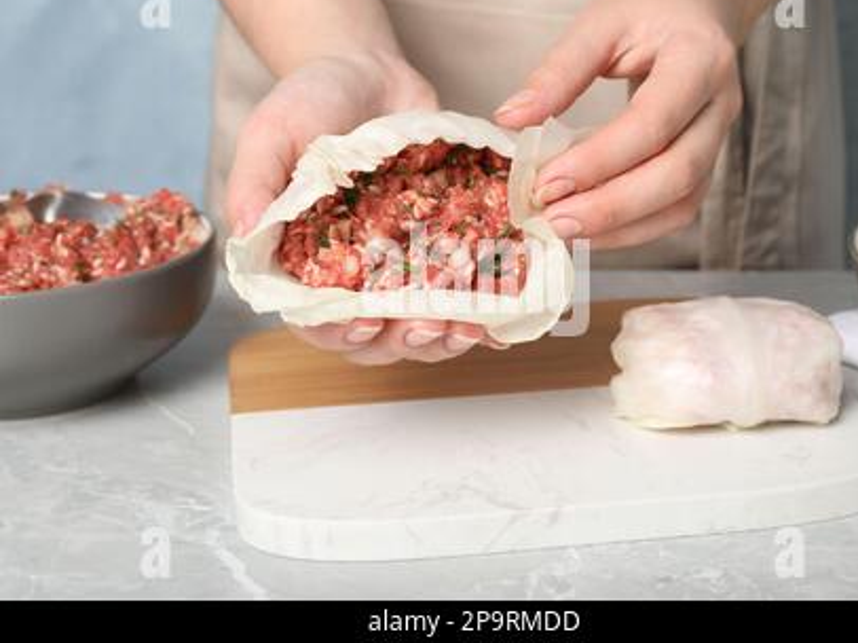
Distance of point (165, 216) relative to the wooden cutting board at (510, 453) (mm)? It comes to 252 millimetres.
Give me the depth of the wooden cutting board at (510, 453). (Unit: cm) I'd say 108.1 centimetres.
